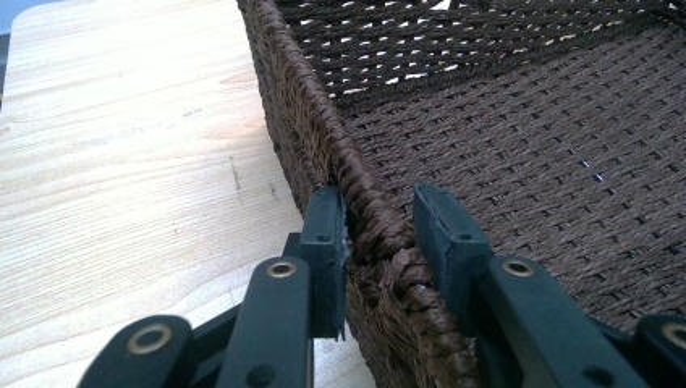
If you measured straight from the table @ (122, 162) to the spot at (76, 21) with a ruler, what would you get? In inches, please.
Close to 7.7 in.
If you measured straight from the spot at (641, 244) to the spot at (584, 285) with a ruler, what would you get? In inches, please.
Close to 1.9 in.
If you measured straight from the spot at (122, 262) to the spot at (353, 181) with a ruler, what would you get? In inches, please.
Close to 6.8 in.
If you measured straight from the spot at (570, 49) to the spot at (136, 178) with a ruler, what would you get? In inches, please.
Close to 14.1 in.
